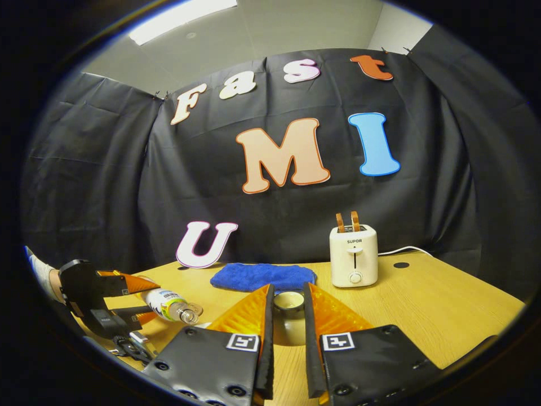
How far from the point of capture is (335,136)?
66.1 cm

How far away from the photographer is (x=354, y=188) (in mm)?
625

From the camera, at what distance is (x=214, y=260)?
75.0 cm

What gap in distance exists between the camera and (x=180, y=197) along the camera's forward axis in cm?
93.7

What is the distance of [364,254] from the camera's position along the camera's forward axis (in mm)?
362

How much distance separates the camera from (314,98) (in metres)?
0.71

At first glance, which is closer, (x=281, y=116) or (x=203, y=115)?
(x=281, y=116)

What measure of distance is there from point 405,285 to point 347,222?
34.6 cm

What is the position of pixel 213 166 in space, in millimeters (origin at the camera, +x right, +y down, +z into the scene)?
(-291, -211, 872)

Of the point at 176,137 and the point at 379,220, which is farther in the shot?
the point at 176,137

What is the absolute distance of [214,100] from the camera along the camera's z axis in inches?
37.12

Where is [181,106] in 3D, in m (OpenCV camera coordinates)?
(-0.699, -0.820, 1.063)

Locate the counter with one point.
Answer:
(437,304)

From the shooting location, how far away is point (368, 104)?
1.998 feet

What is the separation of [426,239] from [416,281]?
0.30 m

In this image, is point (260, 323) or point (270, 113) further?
point (270, 113)

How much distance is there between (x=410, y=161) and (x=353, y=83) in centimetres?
52.6

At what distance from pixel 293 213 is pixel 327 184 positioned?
192 millimetres
